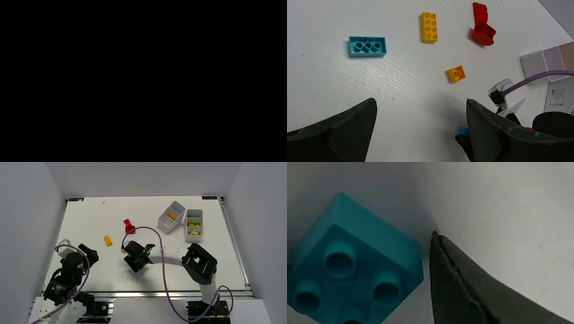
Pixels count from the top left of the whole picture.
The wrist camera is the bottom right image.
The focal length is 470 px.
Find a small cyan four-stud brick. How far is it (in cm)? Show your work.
Pixel: (351, 283)
Edges: (319, 322), (385, 222)
Apparent span = √((385 - 319)² + (322 - 222)²) = 120 px
Physical span ≈ 3.6 cm
Depth = focal length × physical span / apparent span = 470 × 3.6 / 120 = 14.1 cm
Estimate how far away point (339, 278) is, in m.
0.133
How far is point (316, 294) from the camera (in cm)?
13.3
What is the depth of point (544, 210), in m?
0.143
